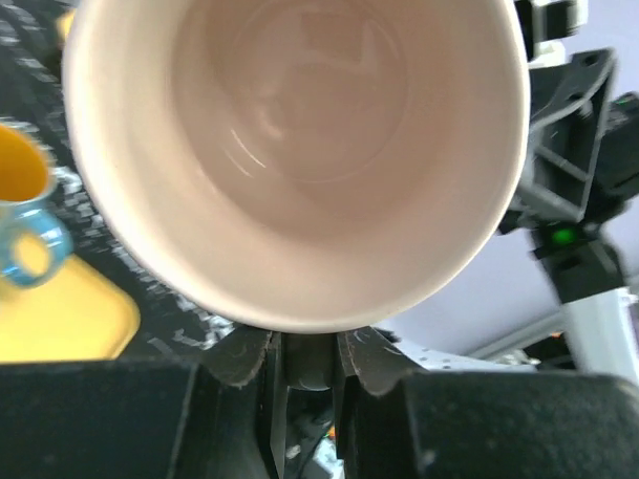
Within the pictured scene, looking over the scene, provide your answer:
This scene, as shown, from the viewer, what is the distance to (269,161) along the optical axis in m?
0.152

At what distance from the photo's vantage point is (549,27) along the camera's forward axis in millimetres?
279

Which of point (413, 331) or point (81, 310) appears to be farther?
point (413, 331)

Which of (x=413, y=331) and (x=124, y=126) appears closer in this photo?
(x=124, y=126)

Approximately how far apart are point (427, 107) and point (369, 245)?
0.045m

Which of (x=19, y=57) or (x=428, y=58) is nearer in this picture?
(x=428, y=58)

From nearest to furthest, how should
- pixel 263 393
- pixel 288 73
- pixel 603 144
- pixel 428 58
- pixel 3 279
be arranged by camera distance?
1. pixel 263 393
2. pixel 428 58
3. pixel 288 73
4. pixel 603 144
5. pixel 3 279

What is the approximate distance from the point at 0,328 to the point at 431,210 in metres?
0.393

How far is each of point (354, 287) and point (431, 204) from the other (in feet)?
0.100

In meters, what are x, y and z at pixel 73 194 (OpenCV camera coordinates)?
(-0.290, -0.053, 0.480)

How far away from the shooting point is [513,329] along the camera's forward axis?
30.33 inches

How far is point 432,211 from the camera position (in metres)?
0.106

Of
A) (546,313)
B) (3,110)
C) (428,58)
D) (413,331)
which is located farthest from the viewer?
(413,331)

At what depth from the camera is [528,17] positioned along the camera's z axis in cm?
27.8

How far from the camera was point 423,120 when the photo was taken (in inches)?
4.90

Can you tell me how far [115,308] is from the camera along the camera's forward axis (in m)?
0.429

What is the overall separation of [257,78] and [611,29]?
0.618 metres

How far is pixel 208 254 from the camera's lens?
102mm

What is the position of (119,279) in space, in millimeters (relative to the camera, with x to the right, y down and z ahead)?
(-227, 45, 459)

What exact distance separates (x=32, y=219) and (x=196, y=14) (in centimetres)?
28.4

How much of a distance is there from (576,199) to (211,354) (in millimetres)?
223

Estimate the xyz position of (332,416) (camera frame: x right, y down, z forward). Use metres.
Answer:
(0.017, 0.232, 0.530)

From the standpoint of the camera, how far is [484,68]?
0.298 ft
